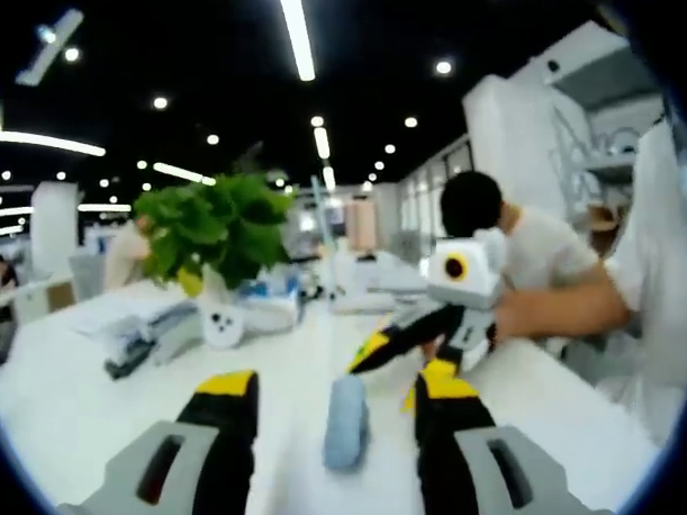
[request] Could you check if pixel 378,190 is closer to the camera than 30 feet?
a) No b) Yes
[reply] b
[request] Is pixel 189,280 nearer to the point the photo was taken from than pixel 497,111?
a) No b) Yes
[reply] b
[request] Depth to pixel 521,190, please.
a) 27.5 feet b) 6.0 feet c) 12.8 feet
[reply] b
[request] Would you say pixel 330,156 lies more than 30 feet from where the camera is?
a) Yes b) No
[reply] b
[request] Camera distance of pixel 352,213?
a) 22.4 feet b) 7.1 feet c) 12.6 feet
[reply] a
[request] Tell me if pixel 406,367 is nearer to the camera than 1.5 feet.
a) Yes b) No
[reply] a
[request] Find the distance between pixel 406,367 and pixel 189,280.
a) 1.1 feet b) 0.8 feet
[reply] a
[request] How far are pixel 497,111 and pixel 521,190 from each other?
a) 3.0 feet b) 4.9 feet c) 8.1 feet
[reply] a
